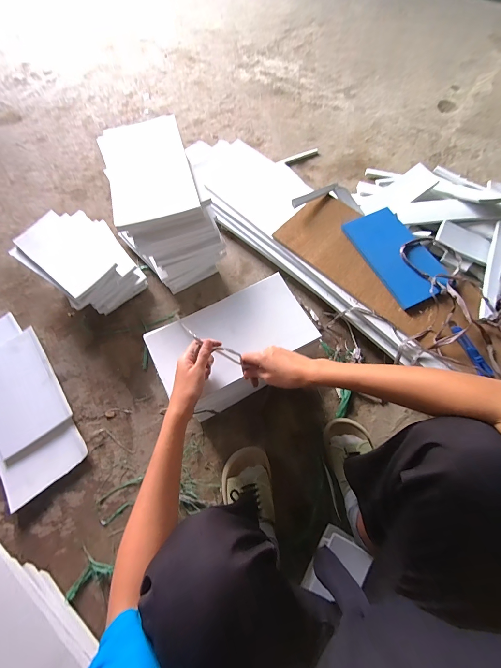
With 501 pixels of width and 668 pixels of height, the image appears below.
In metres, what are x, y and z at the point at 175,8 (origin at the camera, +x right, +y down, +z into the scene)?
(-0.426, -1.846, 1.594)

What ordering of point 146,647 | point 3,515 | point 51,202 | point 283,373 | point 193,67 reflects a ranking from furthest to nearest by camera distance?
point 193,67, point 51,202, point 3,515, point 283,373, point 146,647

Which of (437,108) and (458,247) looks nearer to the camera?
(458,247)

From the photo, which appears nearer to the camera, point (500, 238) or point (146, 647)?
point (146, 647)

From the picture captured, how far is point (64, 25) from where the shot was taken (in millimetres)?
1504

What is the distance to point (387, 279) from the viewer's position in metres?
0.70

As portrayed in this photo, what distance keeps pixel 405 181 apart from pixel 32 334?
1126 millimetres

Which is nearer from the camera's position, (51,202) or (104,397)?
(104,397)

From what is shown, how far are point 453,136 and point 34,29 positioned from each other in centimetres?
212.5

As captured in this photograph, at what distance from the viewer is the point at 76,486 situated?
24.10 inches

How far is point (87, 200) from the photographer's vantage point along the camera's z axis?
38.53 inches

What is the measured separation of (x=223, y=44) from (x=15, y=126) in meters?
1.03

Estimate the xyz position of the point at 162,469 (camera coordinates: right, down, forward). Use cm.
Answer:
(-10.8, 16.6, 34.6)

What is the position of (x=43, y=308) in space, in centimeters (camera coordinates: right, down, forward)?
(-59.3, -7.4, 80.7)

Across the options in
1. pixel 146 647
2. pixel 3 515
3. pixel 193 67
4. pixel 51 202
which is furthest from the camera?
pixel 193 67

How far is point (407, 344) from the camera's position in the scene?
648 millimetres

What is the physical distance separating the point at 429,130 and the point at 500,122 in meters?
0.29

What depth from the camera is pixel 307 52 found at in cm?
132.5

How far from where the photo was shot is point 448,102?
1137mm

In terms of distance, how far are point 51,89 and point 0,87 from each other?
276mm

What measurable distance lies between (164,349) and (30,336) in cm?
46.9

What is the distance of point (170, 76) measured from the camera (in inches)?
50.36

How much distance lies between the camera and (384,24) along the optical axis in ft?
4.59
